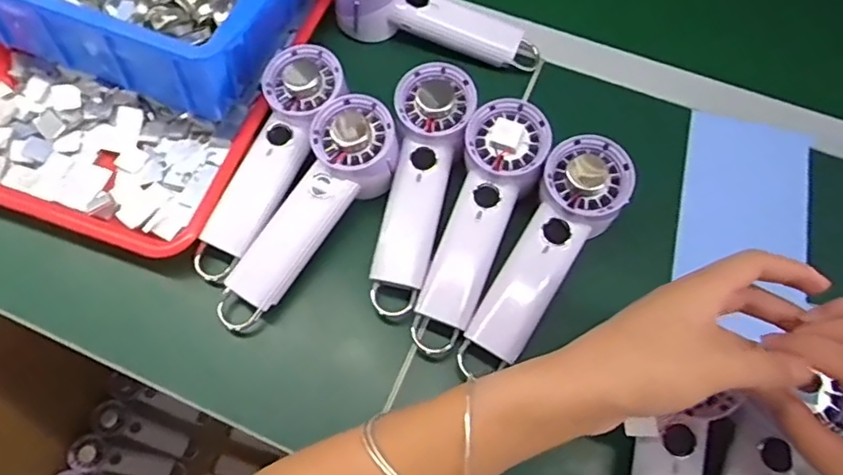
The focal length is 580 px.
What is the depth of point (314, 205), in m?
0.412
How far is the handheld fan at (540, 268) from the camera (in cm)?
43.5
